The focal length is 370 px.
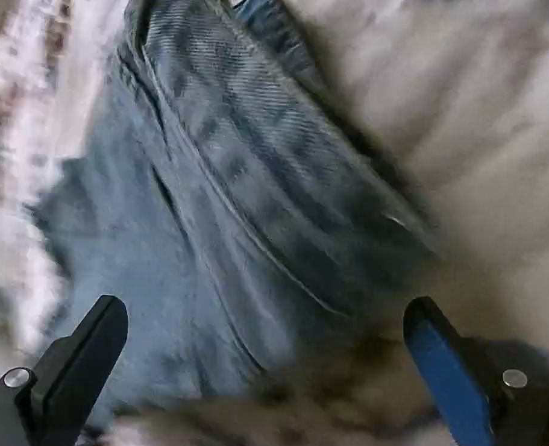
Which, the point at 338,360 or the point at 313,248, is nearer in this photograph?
the point at 313,248

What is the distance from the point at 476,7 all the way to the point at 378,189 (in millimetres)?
91

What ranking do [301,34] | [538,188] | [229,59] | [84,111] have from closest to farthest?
1. [538,188]
2. [229,59]
3. [301,34]
4. [84,111]

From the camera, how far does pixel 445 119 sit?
0.432 feet

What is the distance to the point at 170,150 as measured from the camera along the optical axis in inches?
6.93

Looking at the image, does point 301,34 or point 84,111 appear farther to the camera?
point 84,111

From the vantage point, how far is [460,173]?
0.129 m

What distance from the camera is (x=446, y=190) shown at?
133 mm

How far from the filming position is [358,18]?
6.01 inches

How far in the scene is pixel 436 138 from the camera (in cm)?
13.5

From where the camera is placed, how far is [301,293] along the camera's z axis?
13.6 cm

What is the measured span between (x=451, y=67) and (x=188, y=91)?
11.4cm

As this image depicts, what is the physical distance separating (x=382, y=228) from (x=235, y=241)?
5.7 centimetres

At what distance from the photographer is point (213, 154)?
0.150m

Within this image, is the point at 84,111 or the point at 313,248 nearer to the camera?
the point at 313,248

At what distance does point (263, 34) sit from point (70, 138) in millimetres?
318

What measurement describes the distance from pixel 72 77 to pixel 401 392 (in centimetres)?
46.9

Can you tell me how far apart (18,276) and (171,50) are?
27.42 inches

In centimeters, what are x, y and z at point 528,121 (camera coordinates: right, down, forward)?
(9.5, -3.6, 11.0)

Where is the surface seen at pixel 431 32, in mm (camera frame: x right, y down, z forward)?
(67, -79, 132)

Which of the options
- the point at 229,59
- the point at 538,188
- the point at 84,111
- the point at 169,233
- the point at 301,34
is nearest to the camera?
the point at 538,188

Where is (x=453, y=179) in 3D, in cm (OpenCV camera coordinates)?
(6.9, -1.6, 13.1)

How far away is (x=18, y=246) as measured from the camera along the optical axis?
1.995ft
